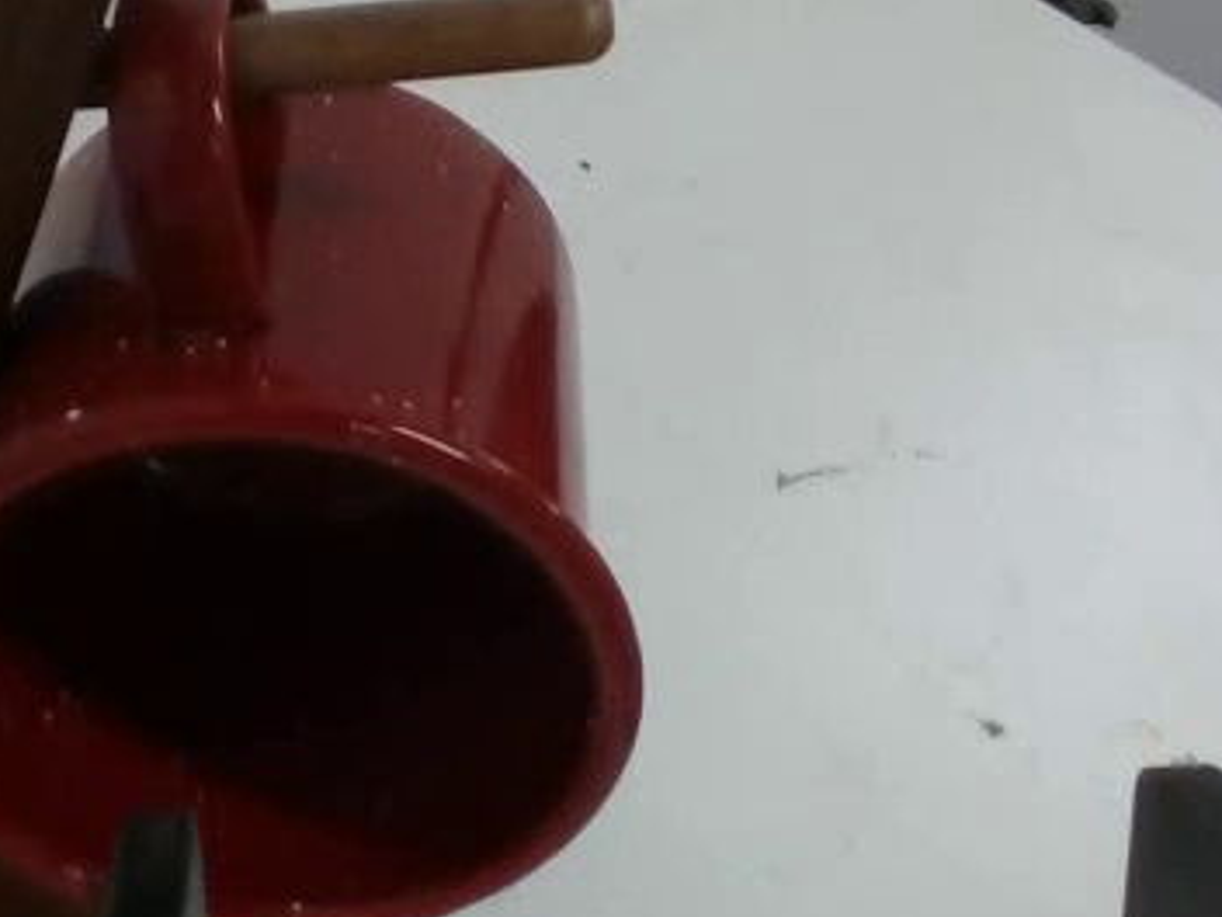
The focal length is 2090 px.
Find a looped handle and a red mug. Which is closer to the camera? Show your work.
Looped handle: pixel (175, 140), depth: about 23.8 cm
Red mug: pixel (258, 571), depth: about 34.8 cm
Compare the depths: 23.8 < 34.8
Closer: looped handle
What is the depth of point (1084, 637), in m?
0.487
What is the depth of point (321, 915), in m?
0.294
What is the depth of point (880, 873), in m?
0.419
